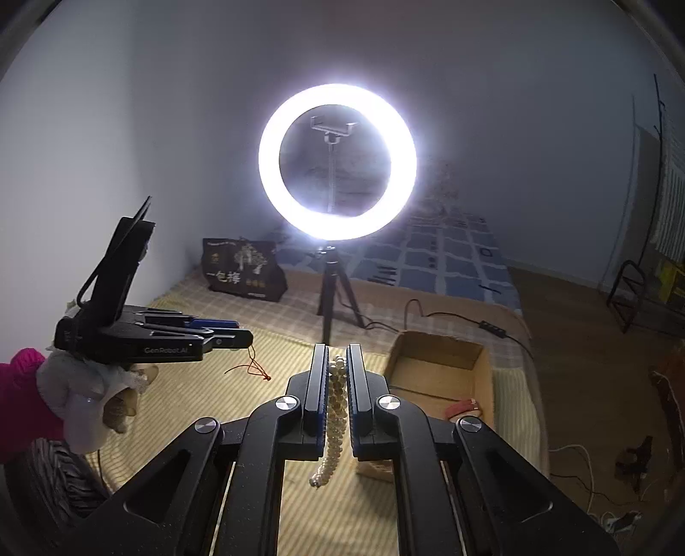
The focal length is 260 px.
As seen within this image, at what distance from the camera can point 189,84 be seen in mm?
539

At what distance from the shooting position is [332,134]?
1.152ft

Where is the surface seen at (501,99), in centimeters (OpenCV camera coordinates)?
(98.6, -110.3, 104.4)

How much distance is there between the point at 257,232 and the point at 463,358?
0.945 m

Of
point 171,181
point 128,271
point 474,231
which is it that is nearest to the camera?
point 128,271

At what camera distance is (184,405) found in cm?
37.5

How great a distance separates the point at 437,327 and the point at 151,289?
773 mm

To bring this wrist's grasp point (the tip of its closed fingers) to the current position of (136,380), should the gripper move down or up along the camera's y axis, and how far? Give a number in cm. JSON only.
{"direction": "down", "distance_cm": 4.2}

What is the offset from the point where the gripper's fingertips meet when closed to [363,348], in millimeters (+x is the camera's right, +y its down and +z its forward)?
(53, 92, 384)

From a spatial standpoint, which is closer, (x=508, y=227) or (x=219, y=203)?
(x=219, y=203)

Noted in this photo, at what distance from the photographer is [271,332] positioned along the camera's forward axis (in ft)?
1.793

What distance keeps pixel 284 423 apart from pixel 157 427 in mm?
441

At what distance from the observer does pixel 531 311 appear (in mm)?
1123

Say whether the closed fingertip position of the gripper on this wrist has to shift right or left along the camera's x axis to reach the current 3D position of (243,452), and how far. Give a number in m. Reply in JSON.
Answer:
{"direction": "left", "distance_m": 0.024}

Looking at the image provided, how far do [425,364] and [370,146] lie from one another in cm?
38.9

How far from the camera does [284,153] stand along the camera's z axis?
396 millimetres

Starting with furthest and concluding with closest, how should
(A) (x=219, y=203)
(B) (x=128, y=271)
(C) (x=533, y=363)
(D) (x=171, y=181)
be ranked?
(A) (x=219, y=203)
(D) (x=171, y=181)
(C) (x=533, y=363)
(B) (x=128, y=271)

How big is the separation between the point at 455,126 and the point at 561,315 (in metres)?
1.257

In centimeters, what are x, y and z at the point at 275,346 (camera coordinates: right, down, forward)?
(-12.2, 12.5, 51.4)

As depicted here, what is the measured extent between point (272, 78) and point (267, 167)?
0.874 metres

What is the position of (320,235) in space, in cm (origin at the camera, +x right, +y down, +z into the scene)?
(-2.8, -8.4, 45.0)

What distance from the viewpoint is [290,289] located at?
70.1 cm

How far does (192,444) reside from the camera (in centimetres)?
5.2

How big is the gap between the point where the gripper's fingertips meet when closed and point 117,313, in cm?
15.5

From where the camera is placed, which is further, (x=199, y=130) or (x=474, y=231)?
(x=474, y=231)

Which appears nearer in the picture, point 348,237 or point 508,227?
point 348,237

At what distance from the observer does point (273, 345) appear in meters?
0.517
